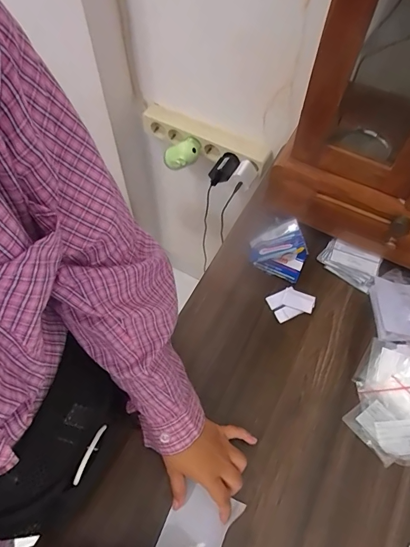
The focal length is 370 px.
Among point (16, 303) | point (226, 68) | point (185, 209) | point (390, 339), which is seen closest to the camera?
point (16, 303)

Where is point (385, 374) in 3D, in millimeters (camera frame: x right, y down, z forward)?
(239, 135, 501)

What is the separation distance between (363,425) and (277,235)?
0.923 feet

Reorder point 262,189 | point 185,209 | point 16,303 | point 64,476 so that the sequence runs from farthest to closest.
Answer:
1. point 185,209
2. point 262,189
3. point 64,476
4. point 16,303

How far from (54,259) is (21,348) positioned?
0.071 m

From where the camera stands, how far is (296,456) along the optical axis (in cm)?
46.2

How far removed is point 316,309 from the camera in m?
0.547

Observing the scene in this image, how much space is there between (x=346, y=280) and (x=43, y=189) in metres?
0.463

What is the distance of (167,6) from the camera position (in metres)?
0.621

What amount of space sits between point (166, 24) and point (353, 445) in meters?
0.716

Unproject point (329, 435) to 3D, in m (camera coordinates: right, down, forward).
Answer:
(0.157, 0.205, 0.473)

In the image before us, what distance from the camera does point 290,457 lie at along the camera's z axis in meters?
0.461

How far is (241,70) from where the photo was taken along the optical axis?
0.644 meters

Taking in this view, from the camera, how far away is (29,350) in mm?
272

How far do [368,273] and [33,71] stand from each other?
1.665ft

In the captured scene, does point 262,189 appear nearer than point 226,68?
Yes

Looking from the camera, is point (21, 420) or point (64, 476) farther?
point (64, 476)

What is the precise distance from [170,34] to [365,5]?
423mm

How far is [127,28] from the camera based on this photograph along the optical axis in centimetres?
70.9

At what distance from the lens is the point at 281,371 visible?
0.508 metres

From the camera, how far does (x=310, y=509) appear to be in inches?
16.95

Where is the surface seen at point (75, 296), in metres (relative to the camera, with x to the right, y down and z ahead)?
(-0.115, 0.021, 0.327)

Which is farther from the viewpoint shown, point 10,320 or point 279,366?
point 279,366
